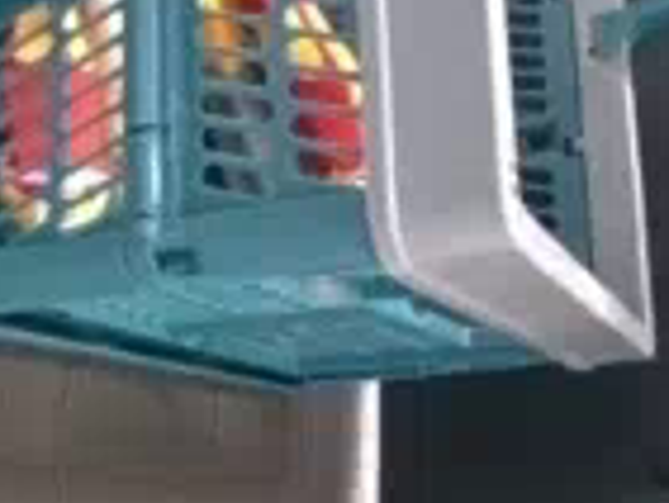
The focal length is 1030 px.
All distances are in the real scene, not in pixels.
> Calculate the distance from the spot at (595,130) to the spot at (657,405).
Going straight from the spot at (595,130) to the spot at (657,405) covers 11.9 cm.
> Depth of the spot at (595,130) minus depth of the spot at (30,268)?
Relative to the camera, the spot at (595,130) is deeper than the spot at (30,268) by 13.1 cm.
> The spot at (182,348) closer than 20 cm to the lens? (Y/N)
N.
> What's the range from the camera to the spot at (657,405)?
The spot at (657,405) sits 41.5 cm from the camera.
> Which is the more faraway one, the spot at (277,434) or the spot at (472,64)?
Given the spot at (277,434) and the spot at (472,64), the farther one from the lens is the spot at (277,434).
